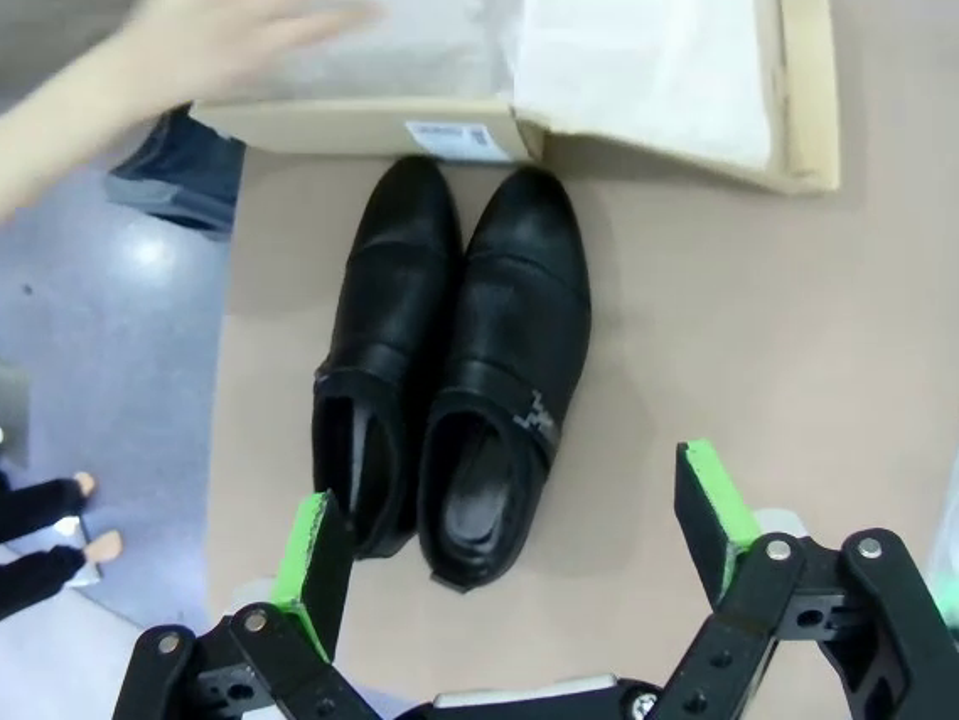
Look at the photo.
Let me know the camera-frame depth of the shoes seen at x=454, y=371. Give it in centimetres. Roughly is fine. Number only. 35
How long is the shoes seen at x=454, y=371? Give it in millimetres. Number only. 270
